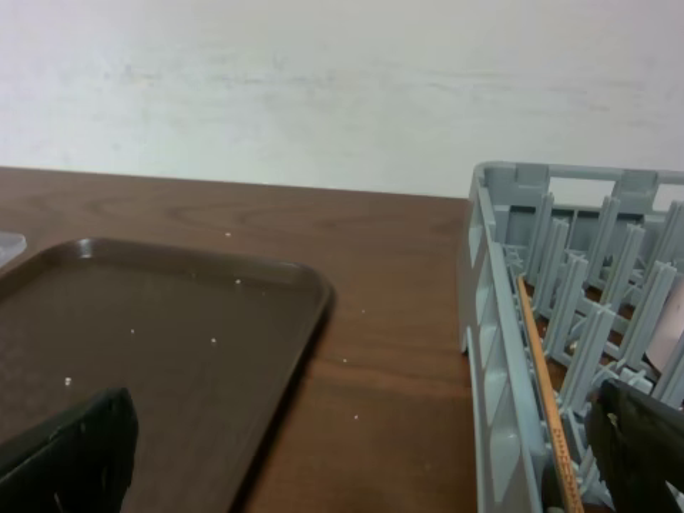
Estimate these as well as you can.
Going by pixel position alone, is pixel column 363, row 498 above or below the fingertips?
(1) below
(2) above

(1)

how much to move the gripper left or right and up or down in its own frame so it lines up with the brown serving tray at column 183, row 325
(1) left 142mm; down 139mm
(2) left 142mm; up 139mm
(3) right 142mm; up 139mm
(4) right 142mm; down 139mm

(1)

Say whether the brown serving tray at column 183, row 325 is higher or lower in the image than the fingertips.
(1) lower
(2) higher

(2)

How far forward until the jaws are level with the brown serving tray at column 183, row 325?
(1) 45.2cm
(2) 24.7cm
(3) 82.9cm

(2)

